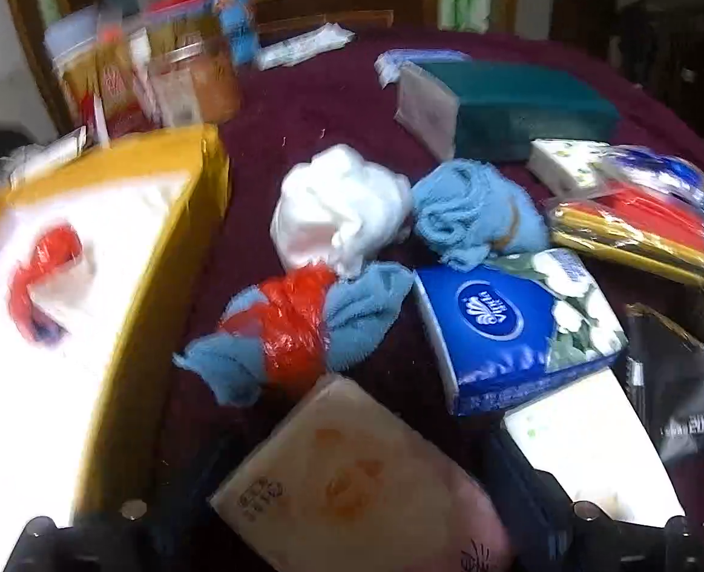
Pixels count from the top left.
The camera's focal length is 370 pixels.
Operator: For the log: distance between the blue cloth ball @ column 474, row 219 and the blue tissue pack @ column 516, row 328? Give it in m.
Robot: 0.042 meters
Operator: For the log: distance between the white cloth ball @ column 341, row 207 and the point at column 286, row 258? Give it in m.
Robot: 0.031 meters
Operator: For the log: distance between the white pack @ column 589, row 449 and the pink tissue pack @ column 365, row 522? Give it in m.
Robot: 0.074 meters
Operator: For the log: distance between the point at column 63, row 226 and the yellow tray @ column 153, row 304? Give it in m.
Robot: 0.109 meters
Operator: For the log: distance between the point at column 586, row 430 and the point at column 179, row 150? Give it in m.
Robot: 0.257 meters
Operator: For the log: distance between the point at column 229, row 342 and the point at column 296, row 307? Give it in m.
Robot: 0.025 meters
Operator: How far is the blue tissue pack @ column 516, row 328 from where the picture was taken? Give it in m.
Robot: 0.117 meters
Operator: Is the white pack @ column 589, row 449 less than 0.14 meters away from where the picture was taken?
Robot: yes
